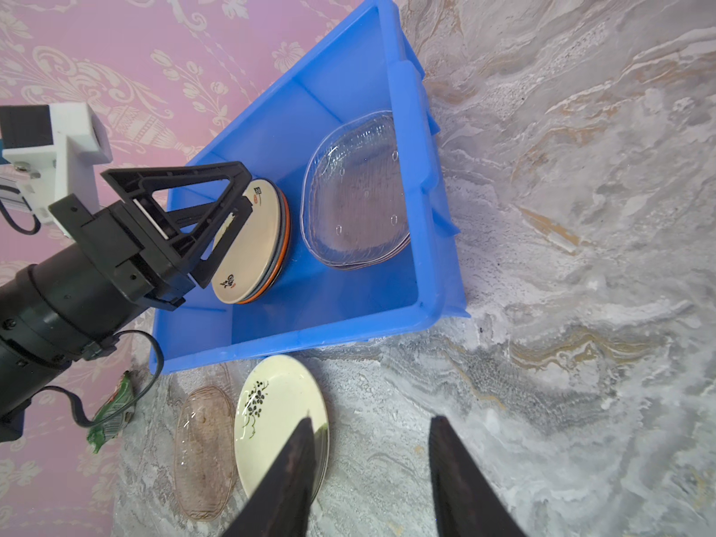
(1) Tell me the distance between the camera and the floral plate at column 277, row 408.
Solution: about 35.5 cm
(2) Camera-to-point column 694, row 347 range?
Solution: about 16.3 cm
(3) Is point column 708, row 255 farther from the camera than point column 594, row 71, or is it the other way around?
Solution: point column 594, row 71
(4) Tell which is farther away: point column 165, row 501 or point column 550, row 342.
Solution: point column 165, row 501
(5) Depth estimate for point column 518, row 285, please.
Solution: about 22.3 cm
